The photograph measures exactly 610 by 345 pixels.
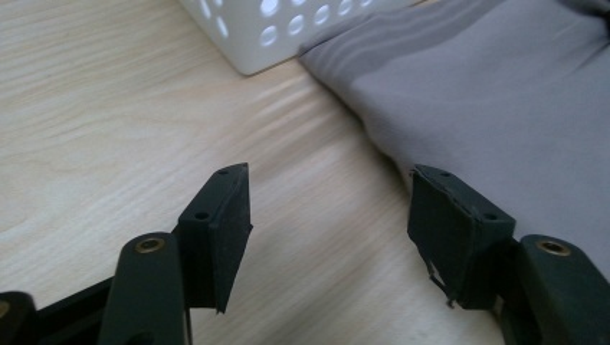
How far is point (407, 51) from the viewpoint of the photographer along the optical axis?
6.01 inches

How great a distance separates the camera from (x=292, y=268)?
0.118 metres

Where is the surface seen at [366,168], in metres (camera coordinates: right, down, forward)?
(0.028, -0.002, 0.141)

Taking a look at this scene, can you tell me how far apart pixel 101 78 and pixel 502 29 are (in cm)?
21.3

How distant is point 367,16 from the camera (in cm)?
17.0

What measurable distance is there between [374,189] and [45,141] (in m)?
0.140

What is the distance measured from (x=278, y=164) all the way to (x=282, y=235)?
1.24 inches

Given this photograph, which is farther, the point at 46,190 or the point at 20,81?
the point at 20,81

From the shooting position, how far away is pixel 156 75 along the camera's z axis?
0.496ft

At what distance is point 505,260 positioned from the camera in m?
0.069

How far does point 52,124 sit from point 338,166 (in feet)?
0.409

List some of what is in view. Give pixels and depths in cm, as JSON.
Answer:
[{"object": "cloth", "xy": [497, 94], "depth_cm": 15.8}]

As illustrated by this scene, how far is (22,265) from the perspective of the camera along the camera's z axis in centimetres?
10.7

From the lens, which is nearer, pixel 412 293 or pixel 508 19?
pixel 412 293

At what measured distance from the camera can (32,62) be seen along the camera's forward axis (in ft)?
0.478

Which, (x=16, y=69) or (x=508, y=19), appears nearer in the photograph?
(x=16, y=69)

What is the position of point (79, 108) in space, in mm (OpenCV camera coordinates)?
(-100, -29, 138)

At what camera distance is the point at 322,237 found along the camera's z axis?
0.409ft
